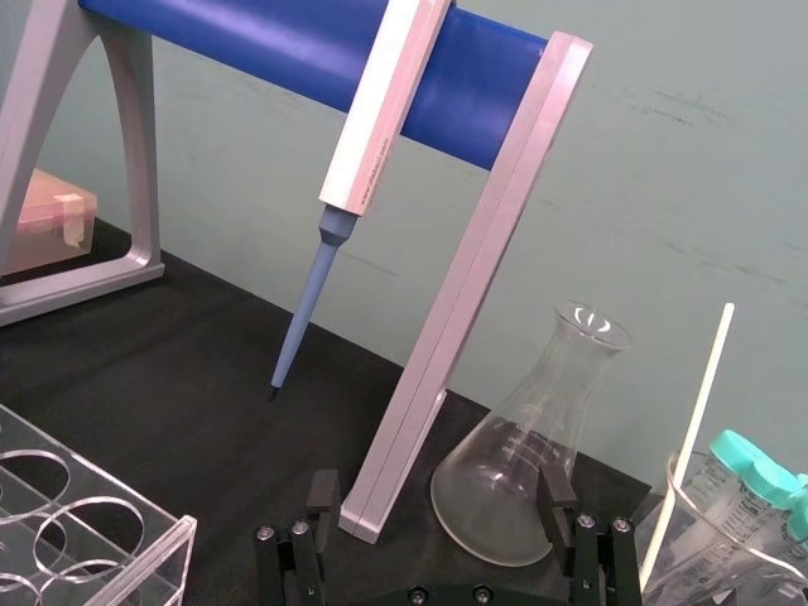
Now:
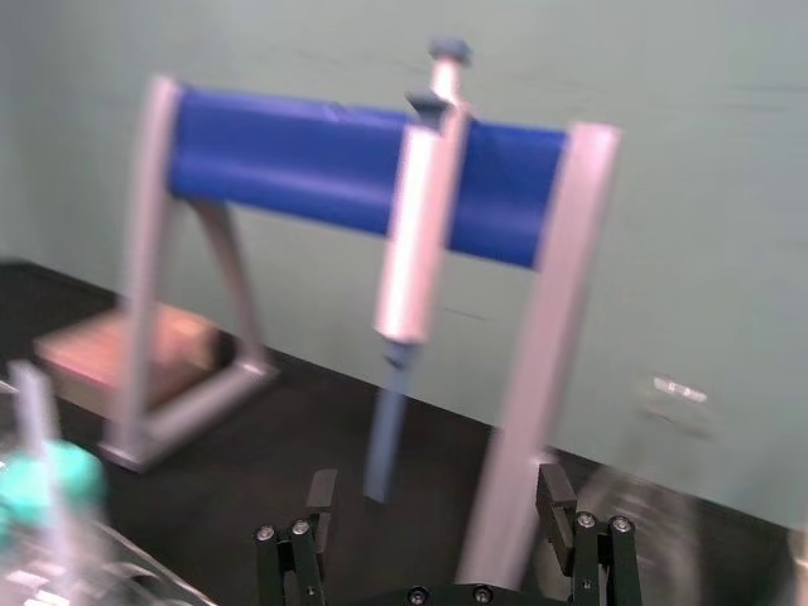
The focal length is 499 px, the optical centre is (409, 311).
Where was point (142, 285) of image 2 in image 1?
[21, 109]
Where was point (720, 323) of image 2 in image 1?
[604, 309]
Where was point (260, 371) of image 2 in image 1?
[143, 261]
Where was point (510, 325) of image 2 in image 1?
[415, 281]
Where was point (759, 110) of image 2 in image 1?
[675, 119]
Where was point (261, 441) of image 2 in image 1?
[140, 333]
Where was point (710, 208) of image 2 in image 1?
[618, 201]
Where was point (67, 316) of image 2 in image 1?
out of view
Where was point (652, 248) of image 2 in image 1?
[561, 228]
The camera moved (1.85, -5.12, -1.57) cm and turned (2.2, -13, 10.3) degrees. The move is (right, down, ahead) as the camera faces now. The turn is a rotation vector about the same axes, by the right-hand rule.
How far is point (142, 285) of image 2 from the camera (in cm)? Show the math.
Same point in image 1: (21, 109)
Lens distortion: small
Without the rotation = (21, 109) rotated by (-2.2, 13, -10.3) degrees = (158, 209)
Shift in y = 209 − 285 = -76 px
Pixels from centre = 209 − 311 = -102 px
Depth = (focal length × move down − pixels from centre × move ahead) ÷ shift = (499 × (-5.12) − (-102) × (-1.57)) ÷ (-76) = (-2554.88 − 160.14) ÷ (-76) = -2715.02 ÷ (-76) = 35.7 cm
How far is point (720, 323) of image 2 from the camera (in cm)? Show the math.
Same point in image 1: (604, 309)
Lens distortion: small
Without the rotation = (604, 309) rotated by (-2.2, 13, -10.3) degrees = (747, 279)
Shift in y = 279 − 323 = -44 px
Pixels from centre = 279 − 311 = -32 px
Depth = (focal length × move down − pixels from centre × move ahead) ÷ shift = (499 × (-5.12) − (-32) × (-1.57)) ÷ (-44) = (-2554.88 − 50.24) ÷ (-44) = -2605.12 ÷ (-44) = 59.2 cm
